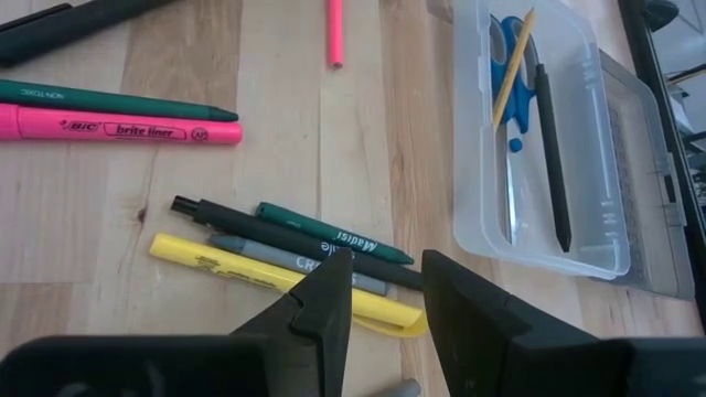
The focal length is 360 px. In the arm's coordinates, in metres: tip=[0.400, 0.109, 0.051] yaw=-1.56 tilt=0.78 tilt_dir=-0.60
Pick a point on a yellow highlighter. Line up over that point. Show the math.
Yellow highlighter: pixel (277, 280)
Going straight down, the gripper lands at: (303, 273)
Offset right in the image ≈ -0.015 m
Offset up in the image ≈ -0.004 m
Image right, in the arm's axes = (cos(yaw), sin(yaw)) = (cos(-1.56), sin(-1.56)) = (0.011, -1.000)
Image up, in the arm's axes = (-sin(yaw), cos(yaw)) = (1.000, 0.011)
Move = offset right * image right + offset up * image up = -0.015 * (0.011, -1.000) + (-0.004) * (1.000, 0.011) = (-0.004, 0.015) m
Goal = tip + move = (0.400, 0.109) + (-0.004, 0.015) = (0.396, 0.124) m
Length of the move = sqrt((-0.004)^2 + 0.015^2) = 0.016 m
Lined up before the move (within 0.02 m)? 0.016 < 0.02, so yes
